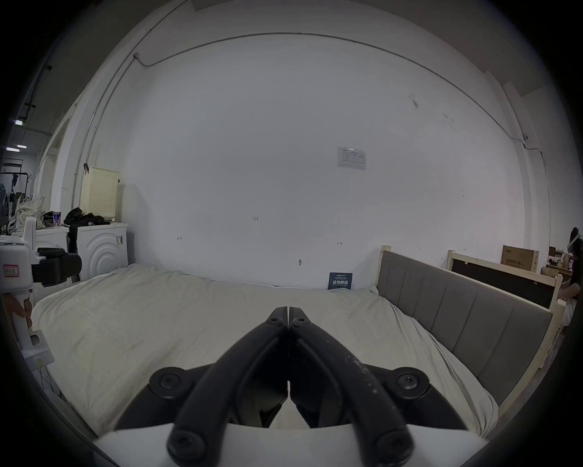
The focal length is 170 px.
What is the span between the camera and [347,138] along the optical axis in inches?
44.89

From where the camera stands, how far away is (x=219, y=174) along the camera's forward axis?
1173 mm

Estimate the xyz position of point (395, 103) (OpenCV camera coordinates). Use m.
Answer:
(0.960, -1.214, 1.101)

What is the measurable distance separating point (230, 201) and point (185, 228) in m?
0.436

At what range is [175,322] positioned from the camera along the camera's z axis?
21.62 inches

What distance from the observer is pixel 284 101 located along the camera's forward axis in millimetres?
1122

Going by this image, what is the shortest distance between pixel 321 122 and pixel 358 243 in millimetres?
960

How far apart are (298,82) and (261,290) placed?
5.519 ft

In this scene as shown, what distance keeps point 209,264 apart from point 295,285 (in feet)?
2.231

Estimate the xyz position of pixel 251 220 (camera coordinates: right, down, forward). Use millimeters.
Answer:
(-284, -97, 1191)

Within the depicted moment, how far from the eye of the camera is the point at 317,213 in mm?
1182

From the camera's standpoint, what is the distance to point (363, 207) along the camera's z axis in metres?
1.173

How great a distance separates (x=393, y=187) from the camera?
1158 mm

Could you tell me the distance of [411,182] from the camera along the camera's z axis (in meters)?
1.151

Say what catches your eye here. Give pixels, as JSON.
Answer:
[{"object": "grey padded headboard", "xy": [457, 312]}]
